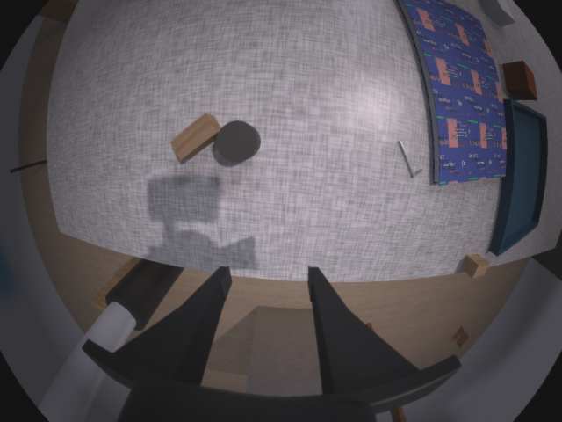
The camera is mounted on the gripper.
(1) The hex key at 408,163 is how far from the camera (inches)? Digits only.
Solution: 6.2
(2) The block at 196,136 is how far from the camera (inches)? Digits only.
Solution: 5.4
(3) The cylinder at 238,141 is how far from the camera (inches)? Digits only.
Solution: 5.4
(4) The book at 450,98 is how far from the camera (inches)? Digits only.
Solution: 4.9
